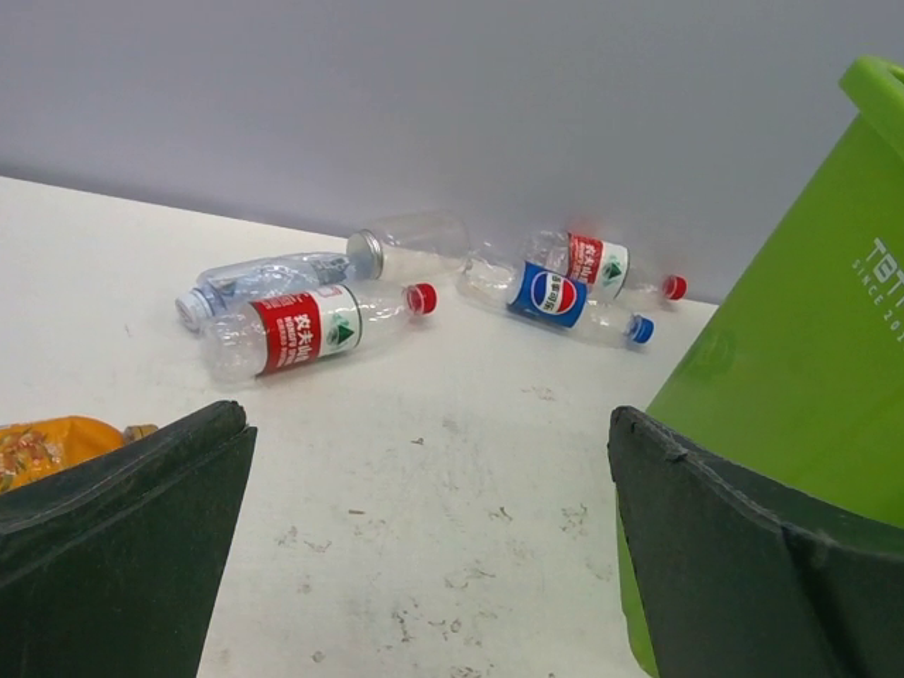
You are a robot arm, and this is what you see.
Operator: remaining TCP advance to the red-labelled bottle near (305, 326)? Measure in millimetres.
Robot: roughly 260 mm
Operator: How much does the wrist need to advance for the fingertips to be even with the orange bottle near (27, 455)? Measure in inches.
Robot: roughly 3.9 in
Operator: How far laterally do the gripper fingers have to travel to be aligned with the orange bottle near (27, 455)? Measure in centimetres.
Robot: left 25.4 cm
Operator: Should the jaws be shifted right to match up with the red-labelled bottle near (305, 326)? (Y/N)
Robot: N
